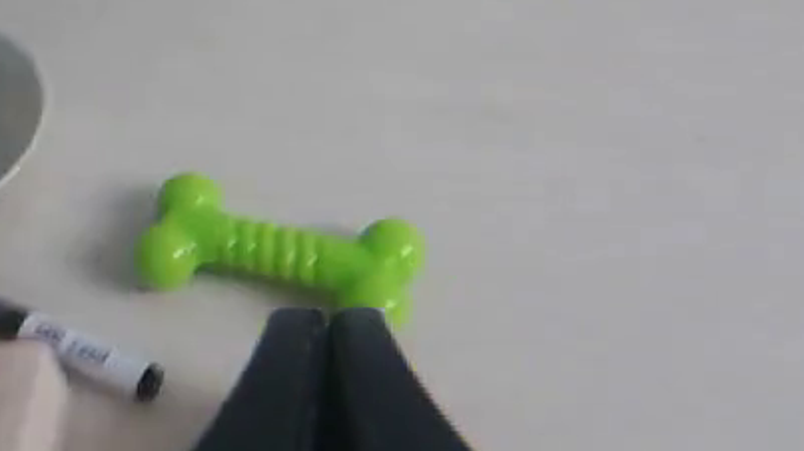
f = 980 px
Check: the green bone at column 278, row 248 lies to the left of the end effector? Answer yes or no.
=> Yes.
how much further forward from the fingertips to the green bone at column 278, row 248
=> 30.7 centimeters.
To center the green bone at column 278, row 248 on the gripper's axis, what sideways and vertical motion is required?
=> 1.7 centimeters left / 14.9 centimeters down.
